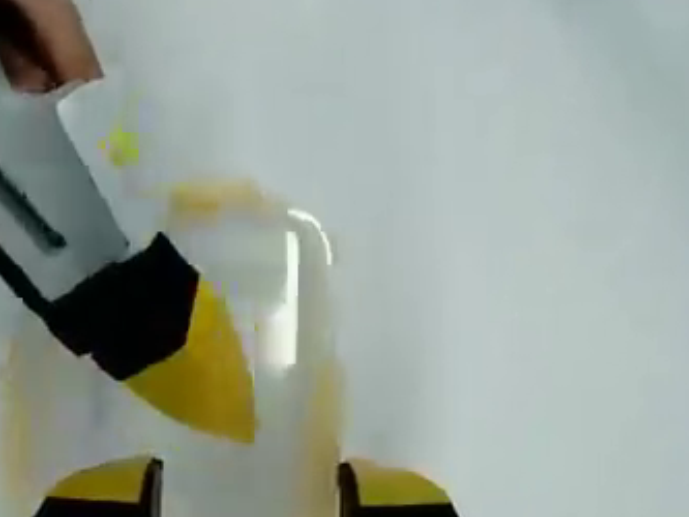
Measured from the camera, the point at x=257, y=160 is 9 inches away.
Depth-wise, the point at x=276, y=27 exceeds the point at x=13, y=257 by 8 inches.
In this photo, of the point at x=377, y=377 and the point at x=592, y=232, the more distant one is the point at x=592, y=232.
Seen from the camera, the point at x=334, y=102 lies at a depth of 10 inches.
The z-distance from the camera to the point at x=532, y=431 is 8 inches.
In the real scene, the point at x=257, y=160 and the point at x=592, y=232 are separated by 8 inches, point to point.
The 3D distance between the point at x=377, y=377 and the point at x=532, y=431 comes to 3 inches.
